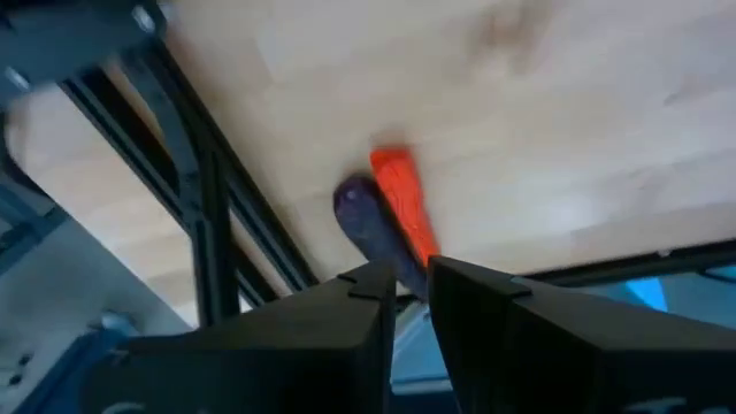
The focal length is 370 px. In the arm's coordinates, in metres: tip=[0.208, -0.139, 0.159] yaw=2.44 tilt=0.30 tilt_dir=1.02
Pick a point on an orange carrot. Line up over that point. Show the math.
Orange carrot: pixel (403, 207)
Where the gripper would land: (375, 85)
Gap right in the picture ≈ 0.020 m
Gap up in the picture ≈ -0.087 m
Picture right, in the arm's axes = (cos(yaw), sin(yaw)) = (cos(2.44), sin(2.44)) = (-0.764, 0.645)
Picture up, in the arm's axes = (-sin(yaw), cos(yaw)) = (-0.645, -0.764)
Move = gap right × picture right + gap up × picture up = 0.020 × (-0.764, 0.645) + (-0.087) × (-0.645, -0.764) = (0.041, 0.079) m
Target = tip + move = (0.208, -0.139) + (0.041, 0.079) = (0.249, -0.060) m
Length of the move = √(0.041² + 0.079²) = 0.089 m
Lined up already (within 0.02 m)? 0.089 ≥ 0.02, so no
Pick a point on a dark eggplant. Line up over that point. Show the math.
Dark eggplant: pixel (366, 219)
Where the gripper would land: (375, 85)
Gap right in the picture ≈ -0.008 m
Gap up in the picture ≈ -0.092 m
Picture right, in the arm's axes = (cos(yaw), sin(yaw)) = (cos(2.44), sin(2.44)) = (-0.764, 0.645)
Picture up, in the arm's axes = (-sin(yaw), cos(yaw)) = (-0.645, -0.764)
Move = gap right × picture right + gap up × picture up = -0.008 × (-0.764, 0.645) + (-0.092) × (-0.645, -0.764) = (0.065, 0.065) m
Target = tip + move = (0.208, -0.139) + (0.065, 0.065) = (0.273, -0.074) m
Length of the move = √(0.065² + 0.065²) = 0.092 m
Lined up already (within 0.02 m)? 0.092 ≥ 0.02, so no
